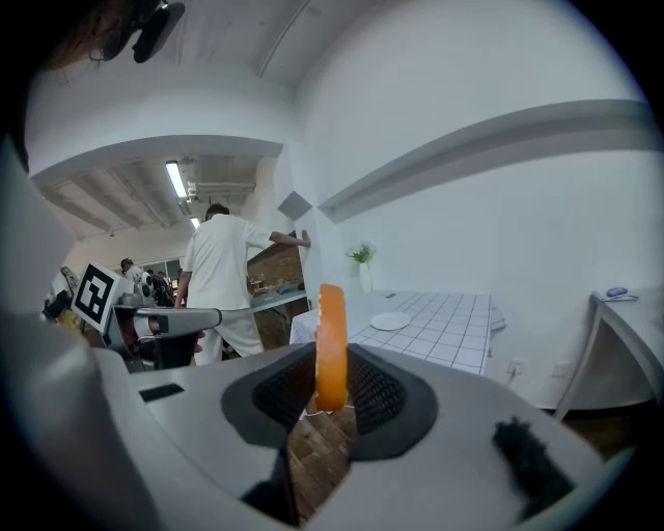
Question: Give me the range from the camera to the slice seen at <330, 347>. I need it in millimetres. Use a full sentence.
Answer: The camera sees the slice seen at <330, 347> at a depth of 102 mm.

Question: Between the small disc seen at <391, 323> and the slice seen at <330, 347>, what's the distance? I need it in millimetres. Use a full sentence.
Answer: Between the small disc seen at <391, 323> and the slice seen at <330, 347>, the distance is 532 mm.

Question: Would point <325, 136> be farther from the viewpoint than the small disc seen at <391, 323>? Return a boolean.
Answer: true

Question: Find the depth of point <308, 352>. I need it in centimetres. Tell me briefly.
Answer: The distance from the camera to point <308, 352> is 9.7 cm.

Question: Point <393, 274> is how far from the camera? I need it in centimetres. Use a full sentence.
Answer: From where the picture was taken, point <393, 274> is about 97.1 cm away.

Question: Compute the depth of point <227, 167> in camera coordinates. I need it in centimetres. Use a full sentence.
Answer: From the viewpoint of this photo, point <227, 167> is 251.5 cm away.

